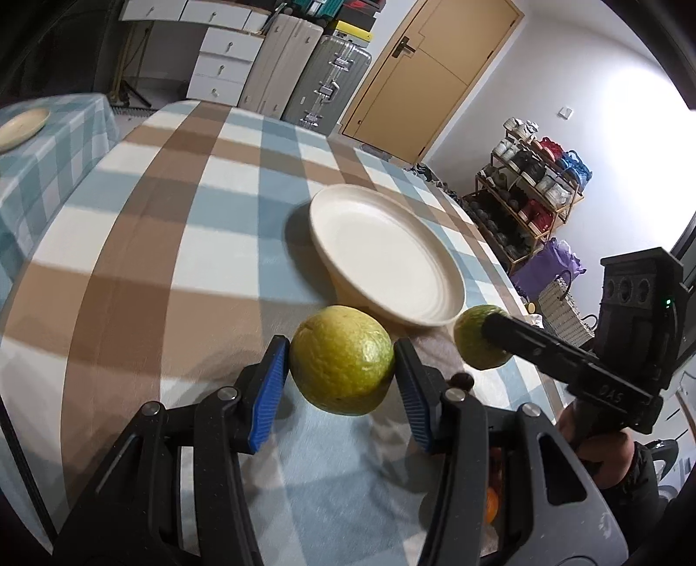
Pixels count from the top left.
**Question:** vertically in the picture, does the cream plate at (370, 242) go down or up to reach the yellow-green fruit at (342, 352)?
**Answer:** down

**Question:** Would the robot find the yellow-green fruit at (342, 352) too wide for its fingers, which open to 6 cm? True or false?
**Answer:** false

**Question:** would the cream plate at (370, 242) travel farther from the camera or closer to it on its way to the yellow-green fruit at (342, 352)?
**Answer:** closer

